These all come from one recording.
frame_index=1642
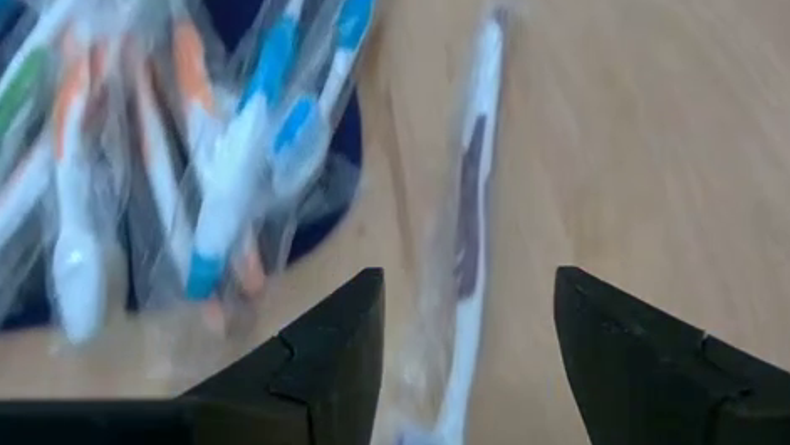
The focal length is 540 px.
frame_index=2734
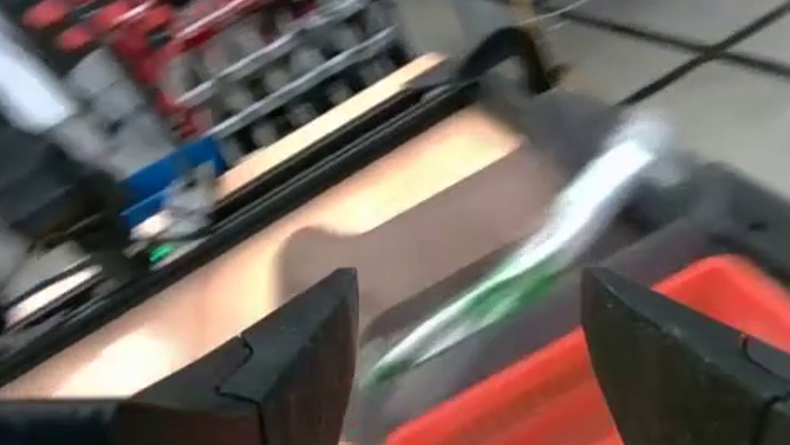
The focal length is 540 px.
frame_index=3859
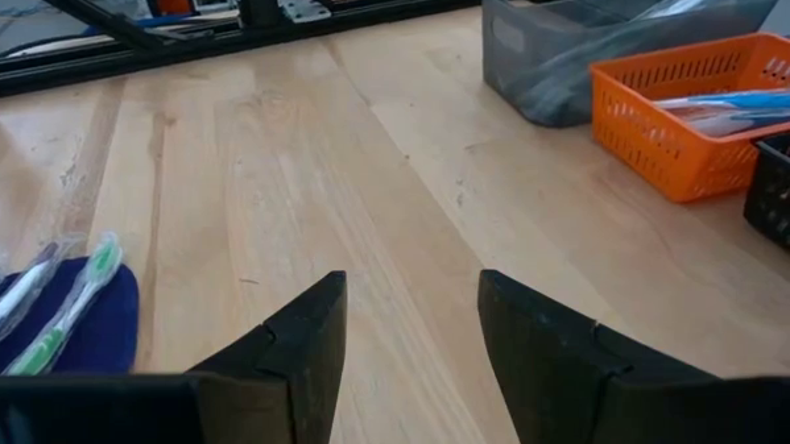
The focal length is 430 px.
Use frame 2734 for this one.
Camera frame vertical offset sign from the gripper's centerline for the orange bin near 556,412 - down
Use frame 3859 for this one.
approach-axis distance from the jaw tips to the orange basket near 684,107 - 8in
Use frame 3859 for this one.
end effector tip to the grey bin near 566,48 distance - 11in
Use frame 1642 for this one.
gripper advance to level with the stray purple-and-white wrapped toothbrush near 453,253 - 2in
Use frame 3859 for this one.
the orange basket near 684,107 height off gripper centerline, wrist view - up 1in
